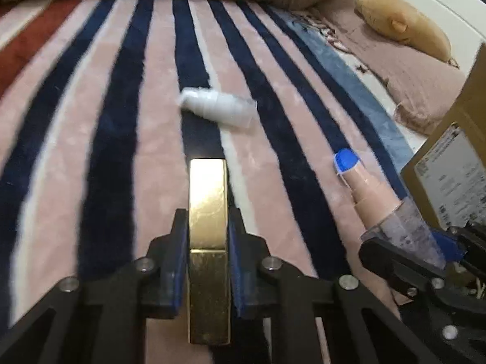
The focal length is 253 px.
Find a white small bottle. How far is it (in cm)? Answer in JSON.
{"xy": [219, 107], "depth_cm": 19.7}
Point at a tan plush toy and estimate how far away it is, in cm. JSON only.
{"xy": [402, 24], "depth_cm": 33.3}
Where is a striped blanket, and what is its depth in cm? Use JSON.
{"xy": [44, 160], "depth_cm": 14.7}
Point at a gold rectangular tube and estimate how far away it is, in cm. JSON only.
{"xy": [209, 234], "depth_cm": 11.1}
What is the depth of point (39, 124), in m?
0.166
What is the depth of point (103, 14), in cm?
33.2
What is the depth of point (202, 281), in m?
0.101
